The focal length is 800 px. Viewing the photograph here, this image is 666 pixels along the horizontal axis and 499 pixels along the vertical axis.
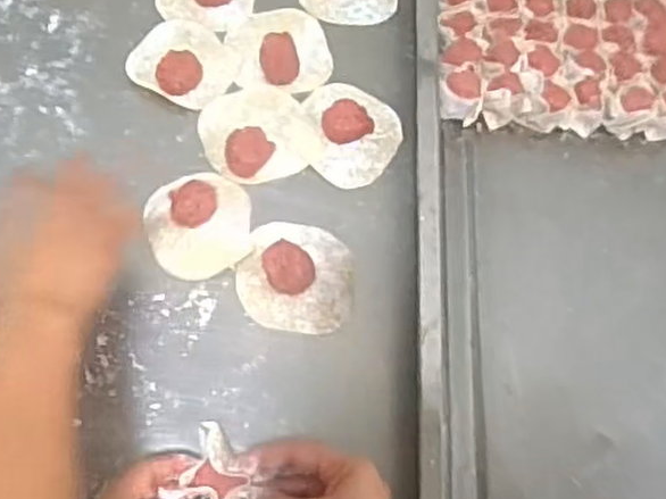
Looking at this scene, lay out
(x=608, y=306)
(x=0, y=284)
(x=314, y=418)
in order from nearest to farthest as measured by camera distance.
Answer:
(x=0, y=284), (x=314, y=418), (x=608, y=306)

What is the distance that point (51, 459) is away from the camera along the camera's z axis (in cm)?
33.0

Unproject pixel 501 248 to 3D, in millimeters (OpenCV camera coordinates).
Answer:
(118, -1, 590)

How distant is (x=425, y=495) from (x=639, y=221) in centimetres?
27.7

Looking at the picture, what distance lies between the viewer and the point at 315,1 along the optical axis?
667 mm

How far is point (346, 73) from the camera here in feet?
2.100

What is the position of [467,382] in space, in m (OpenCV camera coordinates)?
(0.088, 0.089, 0.549)

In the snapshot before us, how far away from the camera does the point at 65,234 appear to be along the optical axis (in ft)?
1.447

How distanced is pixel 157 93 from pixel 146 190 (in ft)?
0.285

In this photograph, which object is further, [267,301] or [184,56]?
[184,56]

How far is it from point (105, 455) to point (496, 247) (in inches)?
12.08

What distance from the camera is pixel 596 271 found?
596mm

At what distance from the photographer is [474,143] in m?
0.628

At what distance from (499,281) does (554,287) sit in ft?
0.126

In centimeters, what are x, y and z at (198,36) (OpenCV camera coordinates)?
(-11.0, -17.2, 63.9)

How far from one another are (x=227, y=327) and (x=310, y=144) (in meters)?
0.155

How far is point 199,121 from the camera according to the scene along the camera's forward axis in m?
0.607

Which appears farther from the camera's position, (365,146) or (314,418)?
(365,146)

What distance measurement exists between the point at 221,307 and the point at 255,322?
0.026 m

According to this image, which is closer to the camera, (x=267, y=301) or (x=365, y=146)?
(x=267, y=301)

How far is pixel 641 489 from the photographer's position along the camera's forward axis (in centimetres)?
52.7

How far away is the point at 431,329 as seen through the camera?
0.510 meters

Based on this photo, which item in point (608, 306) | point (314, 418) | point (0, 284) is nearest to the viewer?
point (0, 284)
